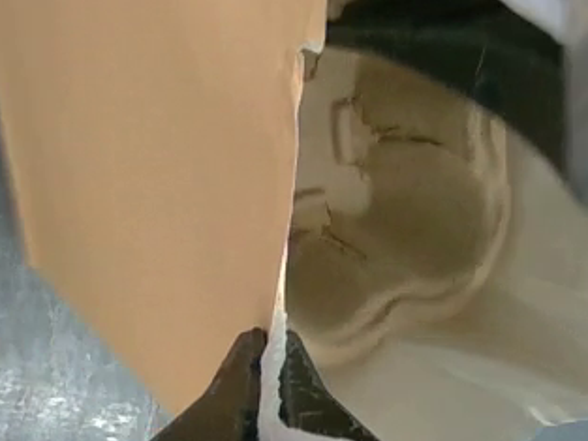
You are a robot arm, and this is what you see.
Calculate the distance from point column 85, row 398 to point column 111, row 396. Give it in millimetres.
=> 15 millimetres
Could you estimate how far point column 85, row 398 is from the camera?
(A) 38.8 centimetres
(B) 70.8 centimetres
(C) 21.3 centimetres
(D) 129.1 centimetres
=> A
